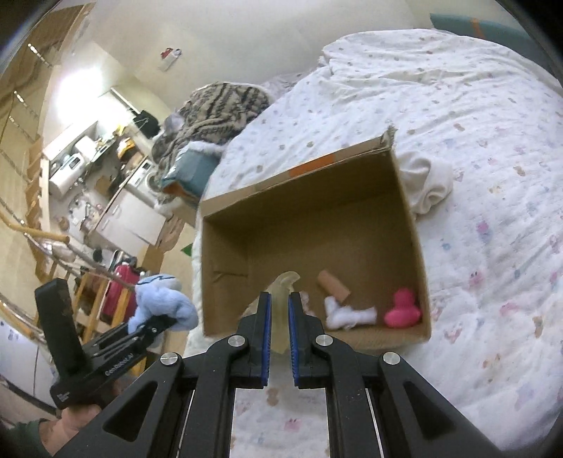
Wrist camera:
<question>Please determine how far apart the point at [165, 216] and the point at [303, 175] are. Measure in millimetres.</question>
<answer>2970 millimetres.</answer>
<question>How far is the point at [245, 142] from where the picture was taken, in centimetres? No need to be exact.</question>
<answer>72 centimetres.</answer>
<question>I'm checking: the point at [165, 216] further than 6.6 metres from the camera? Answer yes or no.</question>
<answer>No.</answer>
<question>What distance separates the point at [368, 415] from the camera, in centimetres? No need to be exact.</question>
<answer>4 centimetres.</answer>
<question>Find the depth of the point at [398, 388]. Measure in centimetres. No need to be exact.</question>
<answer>5 centimetres.</answer>
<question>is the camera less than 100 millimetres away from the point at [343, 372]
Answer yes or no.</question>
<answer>Yes.</answer>
